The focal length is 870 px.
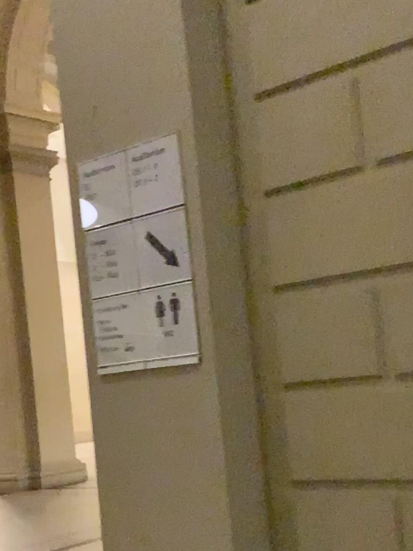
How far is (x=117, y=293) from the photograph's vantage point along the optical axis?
272 cm

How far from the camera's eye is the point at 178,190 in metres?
2.58

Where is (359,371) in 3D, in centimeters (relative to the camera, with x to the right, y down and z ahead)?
(42, 26, 235)

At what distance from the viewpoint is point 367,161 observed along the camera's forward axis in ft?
7.73

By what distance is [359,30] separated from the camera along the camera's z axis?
2389mm

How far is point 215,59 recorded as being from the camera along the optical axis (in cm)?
267

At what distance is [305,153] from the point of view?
2.49 meters

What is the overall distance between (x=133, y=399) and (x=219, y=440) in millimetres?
353

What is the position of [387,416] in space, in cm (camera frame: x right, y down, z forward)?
(48, 37, 229)

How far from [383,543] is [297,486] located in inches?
12.0

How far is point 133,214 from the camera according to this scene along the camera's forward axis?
106 inches

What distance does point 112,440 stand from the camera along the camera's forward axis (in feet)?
8.86

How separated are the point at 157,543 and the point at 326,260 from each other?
100 centimetres

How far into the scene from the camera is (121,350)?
8.85 feet

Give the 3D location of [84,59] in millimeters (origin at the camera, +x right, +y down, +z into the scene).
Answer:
(-386, -682, 2861)
